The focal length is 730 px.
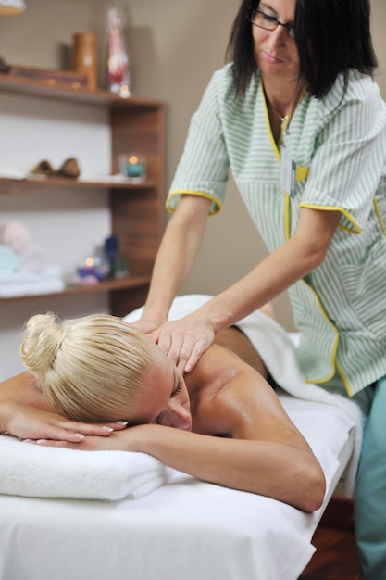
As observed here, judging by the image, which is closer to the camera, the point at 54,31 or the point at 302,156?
the point at 302,156

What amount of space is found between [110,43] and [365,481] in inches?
105

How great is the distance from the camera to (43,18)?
138 inches

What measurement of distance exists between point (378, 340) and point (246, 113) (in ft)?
2.10

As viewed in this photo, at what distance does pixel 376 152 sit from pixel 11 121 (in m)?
2.14

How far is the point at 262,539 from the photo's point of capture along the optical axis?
3.37 feet

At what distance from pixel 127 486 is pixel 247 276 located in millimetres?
618

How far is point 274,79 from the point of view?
1676mm

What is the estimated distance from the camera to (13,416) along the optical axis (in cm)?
128

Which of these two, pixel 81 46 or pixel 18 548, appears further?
pixel 81 46

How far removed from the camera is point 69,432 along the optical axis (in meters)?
1.19

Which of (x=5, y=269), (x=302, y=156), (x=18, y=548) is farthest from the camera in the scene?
(x=5, y=269)

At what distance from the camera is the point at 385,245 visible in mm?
1716

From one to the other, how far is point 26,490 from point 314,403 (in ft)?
2.85

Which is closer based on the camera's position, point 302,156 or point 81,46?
point 302,156

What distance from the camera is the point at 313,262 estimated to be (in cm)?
157

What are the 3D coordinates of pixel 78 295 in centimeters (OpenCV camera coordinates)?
(-59, 3, 374)

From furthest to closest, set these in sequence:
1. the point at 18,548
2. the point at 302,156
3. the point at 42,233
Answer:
the point at 42,233, the point at 302,156, the point at 18,548

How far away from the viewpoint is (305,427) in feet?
5.15

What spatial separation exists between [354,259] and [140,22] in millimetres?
2535

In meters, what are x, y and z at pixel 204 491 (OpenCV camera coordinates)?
(0.02, 0.32, 1.15)

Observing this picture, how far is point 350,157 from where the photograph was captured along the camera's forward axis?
1567 millimetres

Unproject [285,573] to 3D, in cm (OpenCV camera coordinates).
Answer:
(14, 42, 108)
